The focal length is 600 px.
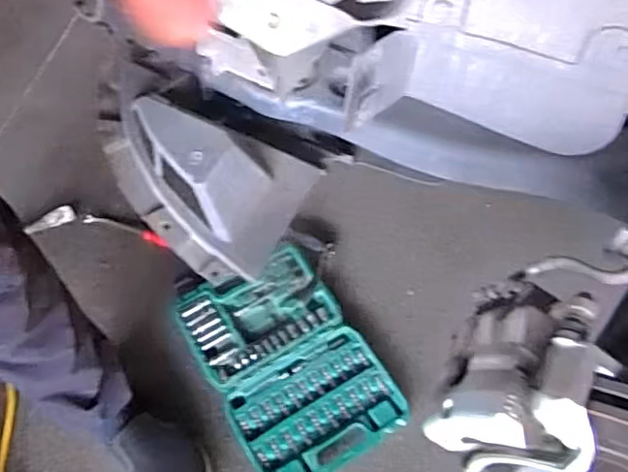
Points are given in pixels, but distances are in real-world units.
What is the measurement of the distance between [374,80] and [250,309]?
522 millimetres

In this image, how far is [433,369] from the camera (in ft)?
3.37

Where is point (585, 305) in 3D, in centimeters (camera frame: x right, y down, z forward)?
(22.6, 5.8, 50.0)

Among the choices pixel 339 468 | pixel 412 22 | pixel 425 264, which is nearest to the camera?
pixel 412 22

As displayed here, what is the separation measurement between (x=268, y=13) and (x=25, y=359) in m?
0.64

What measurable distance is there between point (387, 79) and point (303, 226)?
1.771ft

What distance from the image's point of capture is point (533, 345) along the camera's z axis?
1.636 ft

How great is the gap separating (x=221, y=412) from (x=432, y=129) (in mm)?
550

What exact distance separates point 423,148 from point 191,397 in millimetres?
542

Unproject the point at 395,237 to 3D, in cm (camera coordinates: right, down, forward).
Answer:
(16.2, 0.4, 119.7)

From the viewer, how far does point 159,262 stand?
114.2 cm

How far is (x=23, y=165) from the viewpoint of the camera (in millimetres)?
1273

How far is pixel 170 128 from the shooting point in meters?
0.77

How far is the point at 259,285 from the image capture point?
1.08 metres

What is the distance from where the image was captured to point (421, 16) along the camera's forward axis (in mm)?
613

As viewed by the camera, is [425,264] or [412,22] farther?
[425,264]

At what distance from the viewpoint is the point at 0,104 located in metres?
1.36

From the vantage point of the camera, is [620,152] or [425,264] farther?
[425,264]

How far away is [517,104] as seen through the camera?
707 millimetres

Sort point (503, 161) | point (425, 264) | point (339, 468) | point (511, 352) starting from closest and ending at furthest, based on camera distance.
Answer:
1. point (511, 352)
2. point (503, 161)
3. point (339, 468)
4. point (425, 264)

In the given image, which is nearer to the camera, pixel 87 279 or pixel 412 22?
pixel 412 22

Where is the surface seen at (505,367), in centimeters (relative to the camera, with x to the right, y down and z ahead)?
(16.0, 11.0, 50.3)

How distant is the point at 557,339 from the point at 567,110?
0.31 meters
